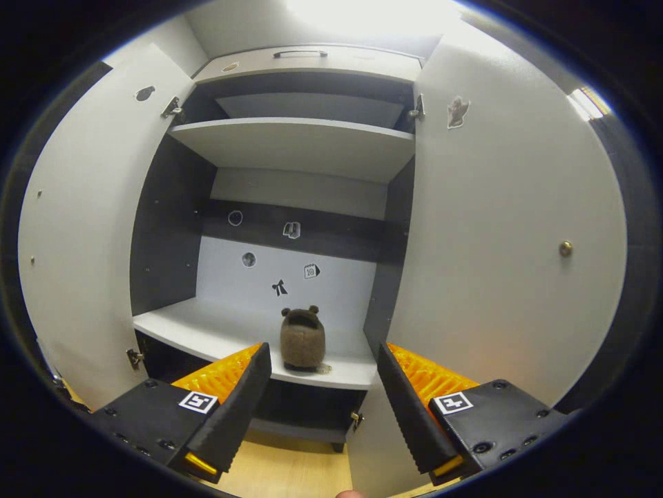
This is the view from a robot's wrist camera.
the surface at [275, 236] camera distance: 55.6 cm.
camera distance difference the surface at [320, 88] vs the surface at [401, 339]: 9.9 cm.
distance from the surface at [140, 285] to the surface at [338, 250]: 47.1 cm.
